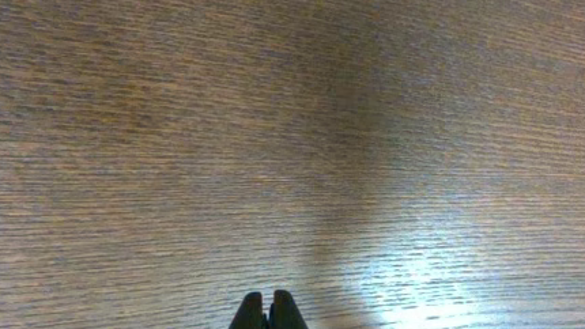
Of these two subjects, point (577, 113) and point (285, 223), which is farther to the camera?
point (577, 113)

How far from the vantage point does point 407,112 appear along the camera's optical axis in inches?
6.05

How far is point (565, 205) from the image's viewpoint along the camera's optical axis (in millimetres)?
193

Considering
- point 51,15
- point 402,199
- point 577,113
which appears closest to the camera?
point 51,15

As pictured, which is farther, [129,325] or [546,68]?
[546,68]

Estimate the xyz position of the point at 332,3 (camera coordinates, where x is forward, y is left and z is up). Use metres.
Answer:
(0.136, -0.012, 0.050)

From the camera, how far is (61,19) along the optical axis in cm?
10.9

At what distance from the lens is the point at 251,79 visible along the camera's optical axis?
0.131 meters

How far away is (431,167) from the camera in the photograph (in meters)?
0.162

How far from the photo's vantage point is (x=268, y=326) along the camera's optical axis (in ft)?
0.251

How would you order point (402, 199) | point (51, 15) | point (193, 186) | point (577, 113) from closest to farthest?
point (51, 15) < point (193, 186) < point (402, 199) < point (577, 113)

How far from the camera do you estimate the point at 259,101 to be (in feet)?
0.437

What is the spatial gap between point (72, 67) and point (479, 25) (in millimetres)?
133

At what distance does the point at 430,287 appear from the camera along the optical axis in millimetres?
174

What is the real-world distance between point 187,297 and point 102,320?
2.5 centimetres

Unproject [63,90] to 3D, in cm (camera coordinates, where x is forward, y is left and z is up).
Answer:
(11.3, 6.0, 2.0)

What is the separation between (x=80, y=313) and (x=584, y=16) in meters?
0.208

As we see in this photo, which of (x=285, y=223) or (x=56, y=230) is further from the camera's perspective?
(x=285, y=223)

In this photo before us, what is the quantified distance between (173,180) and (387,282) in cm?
8.8

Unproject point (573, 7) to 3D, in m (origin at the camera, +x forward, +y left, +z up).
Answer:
(0.171, -0.107, 0.060)

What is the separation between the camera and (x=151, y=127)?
0.123 m

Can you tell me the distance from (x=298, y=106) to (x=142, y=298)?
0.076 m

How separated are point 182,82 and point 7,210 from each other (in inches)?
2.29
